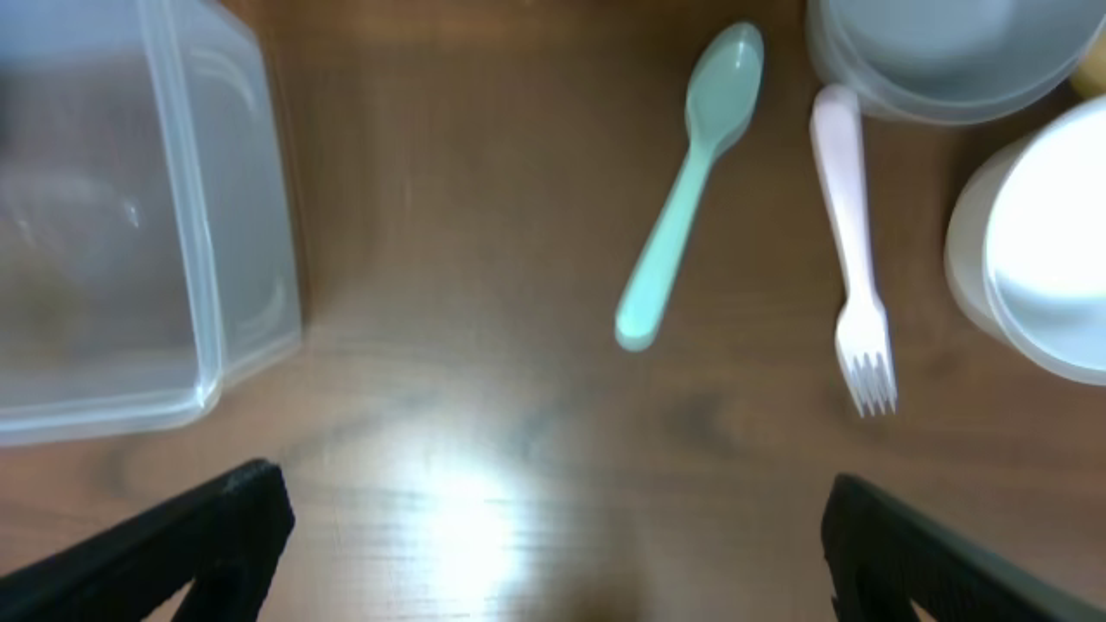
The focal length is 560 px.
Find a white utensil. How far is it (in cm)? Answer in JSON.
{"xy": [835, 121], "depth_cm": 27.3}
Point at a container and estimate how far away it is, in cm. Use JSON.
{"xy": [151, 299], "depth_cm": 30.3}
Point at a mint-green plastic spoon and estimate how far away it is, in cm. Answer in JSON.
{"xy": [723, 87], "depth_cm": 27.2}
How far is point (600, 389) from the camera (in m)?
0.300
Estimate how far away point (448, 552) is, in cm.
31.5
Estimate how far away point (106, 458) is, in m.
0.317
